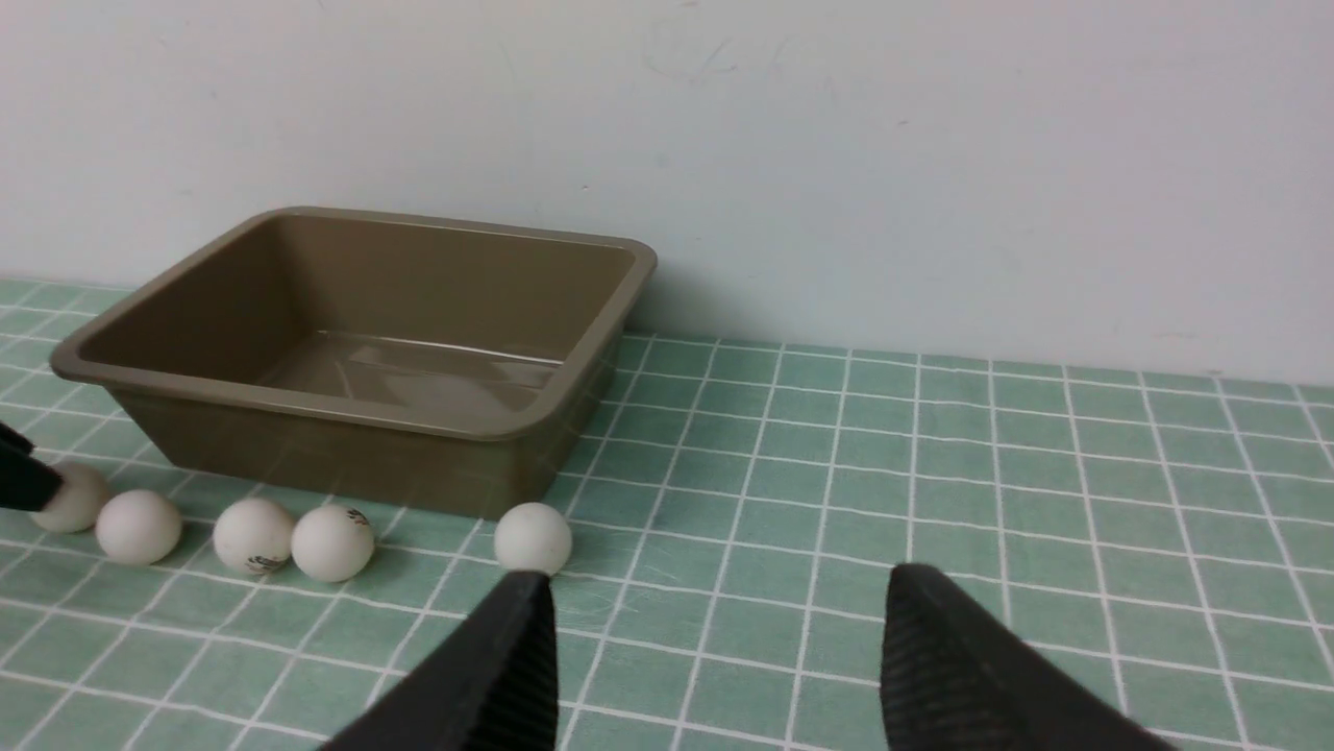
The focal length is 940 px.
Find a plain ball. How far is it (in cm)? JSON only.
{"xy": [535, 543], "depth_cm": 48.5}
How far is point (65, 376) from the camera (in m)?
0.533
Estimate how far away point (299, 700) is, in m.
0.444
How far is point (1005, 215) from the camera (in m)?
0.605
